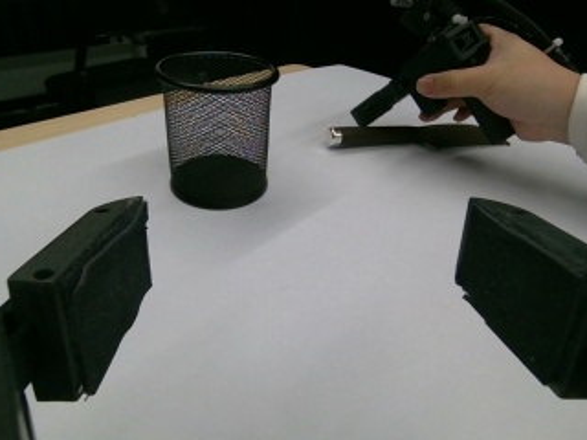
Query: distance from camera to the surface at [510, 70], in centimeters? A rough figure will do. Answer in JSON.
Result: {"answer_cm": 33}
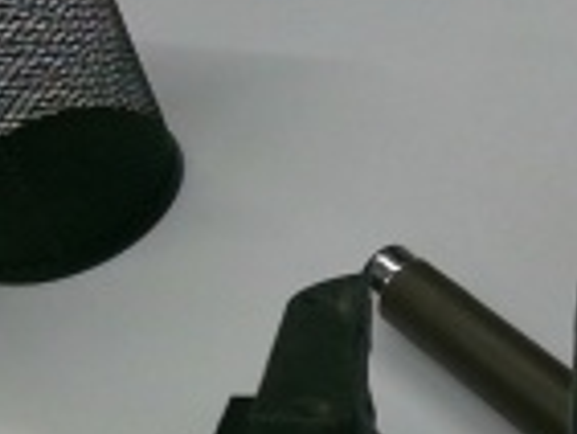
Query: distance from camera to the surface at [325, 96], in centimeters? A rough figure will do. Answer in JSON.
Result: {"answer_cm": 32}
